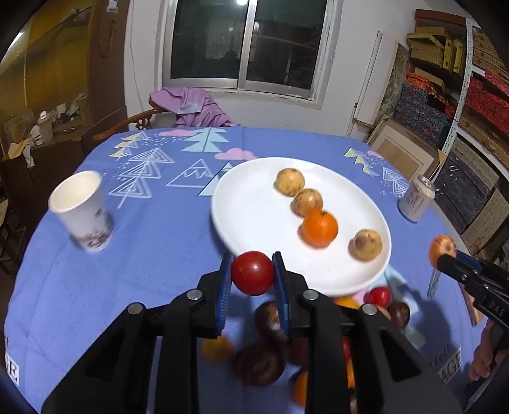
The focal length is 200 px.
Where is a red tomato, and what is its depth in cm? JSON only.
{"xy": [253, 273], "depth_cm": 10.4}
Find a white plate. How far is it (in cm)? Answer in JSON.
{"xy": [254, 217], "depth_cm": 26.5}
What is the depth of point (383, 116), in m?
1.181
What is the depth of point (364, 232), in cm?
22.3
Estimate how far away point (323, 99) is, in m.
1.190
